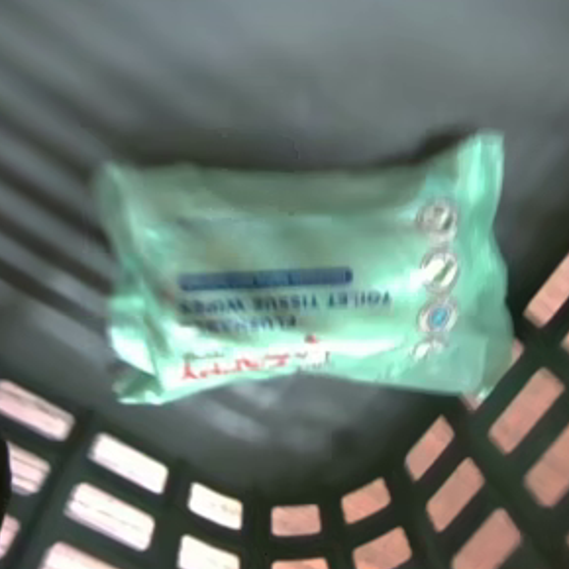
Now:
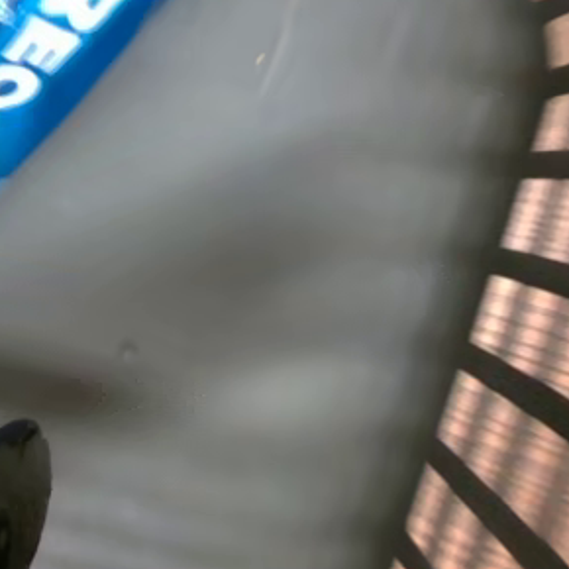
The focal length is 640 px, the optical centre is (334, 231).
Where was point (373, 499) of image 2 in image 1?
[565, 183]
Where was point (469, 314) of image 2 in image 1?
out of view
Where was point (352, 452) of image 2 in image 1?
[559, 127]
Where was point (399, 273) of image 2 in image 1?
out of view
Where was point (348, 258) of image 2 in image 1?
out of view
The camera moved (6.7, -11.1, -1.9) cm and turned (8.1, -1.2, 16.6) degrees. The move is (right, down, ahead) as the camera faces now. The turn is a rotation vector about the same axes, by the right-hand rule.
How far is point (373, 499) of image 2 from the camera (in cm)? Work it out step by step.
In image 1: (565, 183)
Lens distortion: small
With the camera's turn undone = (565, 183) rotated by (-8.1, 1.2, -16.6) degrees = (568, 206)
Parallax in y = 206 − 499 = -293 px
Pixels from centre = 206 − 231 = -25 px
Depth = (focal length × move down − pixels from centre × move ahead) ÷ parallax = (640 × (-11.1) − (-25) × (-1.9)) ÷ (-293) = (-7104 − 47.5) ÷ (-293) = -7151.5 ÷ (-293) = 24.4 cm
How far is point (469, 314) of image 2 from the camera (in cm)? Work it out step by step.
In image 1: out of view, so can't triangulate
Depth ≈ 24.2 cm
